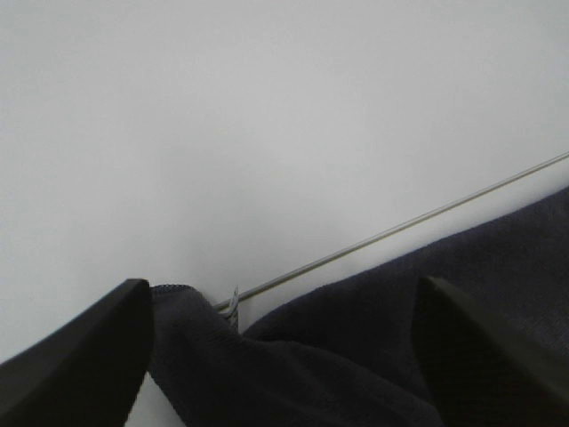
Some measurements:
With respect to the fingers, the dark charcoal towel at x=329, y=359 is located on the right.
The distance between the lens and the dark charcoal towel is 219 millimetres.
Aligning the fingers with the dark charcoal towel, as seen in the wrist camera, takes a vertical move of 82 millimetres down.
